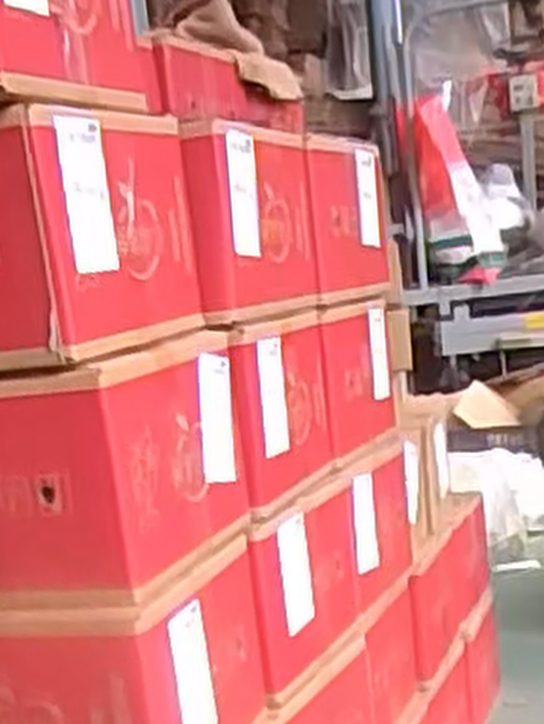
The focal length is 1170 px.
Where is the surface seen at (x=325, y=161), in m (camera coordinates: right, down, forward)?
(0.068, -0.259, 1.605)

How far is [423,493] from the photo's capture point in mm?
1988

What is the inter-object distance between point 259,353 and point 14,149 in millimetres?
430

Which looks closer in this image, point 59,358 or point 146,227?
point 59,358

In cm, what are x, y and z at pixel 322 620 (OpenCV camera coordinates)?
(6.3, 32.0, 143.4)

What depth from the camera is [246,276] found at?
1328 millimetres

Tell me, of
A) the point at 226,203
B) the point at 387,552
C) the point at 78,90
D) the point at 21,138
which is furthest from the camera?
the point at 387,552

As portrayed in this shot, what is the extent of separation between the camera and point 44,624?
1.049m

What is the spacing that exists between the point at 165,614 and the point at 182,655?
4.1cm

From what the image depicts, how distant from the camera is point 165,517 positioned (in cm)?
107.8

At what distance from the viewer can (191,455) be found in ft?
3.764

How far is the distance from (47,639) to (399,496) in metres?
0.862

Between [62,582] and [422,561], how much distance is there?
978 mm

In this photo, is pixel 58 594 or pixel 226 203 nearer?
pixel 58 594

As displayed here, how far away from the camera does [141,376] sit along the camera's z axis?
1059mm

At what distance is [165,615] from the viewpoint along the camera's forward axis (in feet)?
3.436

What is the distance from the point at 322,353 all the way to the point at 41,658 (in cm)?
63.7

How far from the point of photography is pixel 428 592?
76.08 inches

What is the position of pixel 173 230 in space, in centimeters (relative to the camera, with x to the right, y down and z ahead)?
(-10.1, -13.2, 122.2)

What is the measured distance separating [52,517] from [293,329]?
48.2 centimetres

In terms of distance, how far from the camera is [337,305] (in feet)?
5.314

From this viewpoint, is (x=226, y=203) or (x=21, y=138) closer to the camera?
(x=21, y=138)

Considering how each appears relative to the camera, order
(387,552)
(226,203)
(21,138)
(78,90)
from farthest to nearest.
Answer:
1. (387,552)
2. (226,203)
3. (78,90)
4. (21,138)
